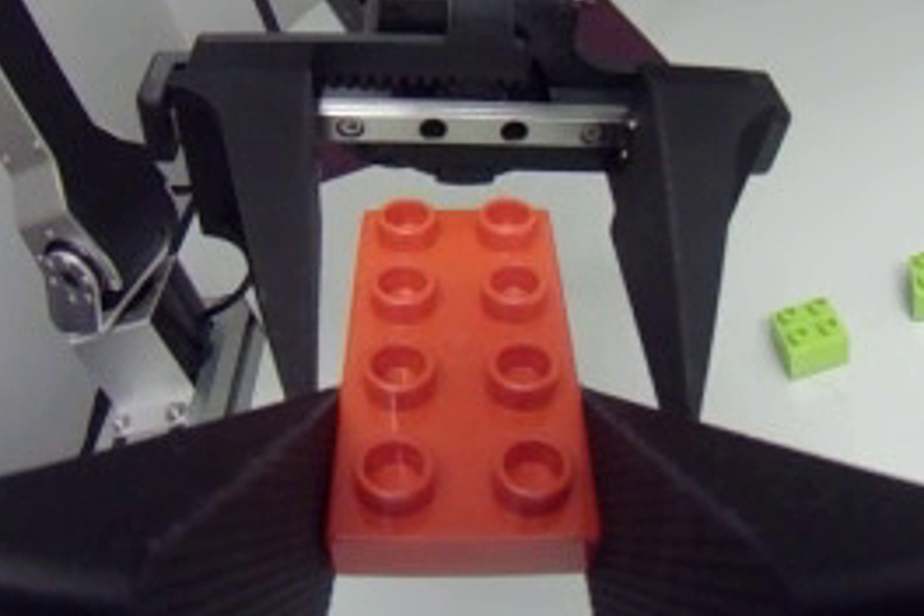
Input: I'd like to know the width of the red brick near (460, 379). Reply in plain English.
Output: The real width of the red brick near (460, 379) is roughly 3.1 cm.
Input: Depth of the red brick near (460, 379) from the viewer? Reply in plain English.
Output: From where the picture was taken, the red brick near (460, 379) is about 10.4 cm away.
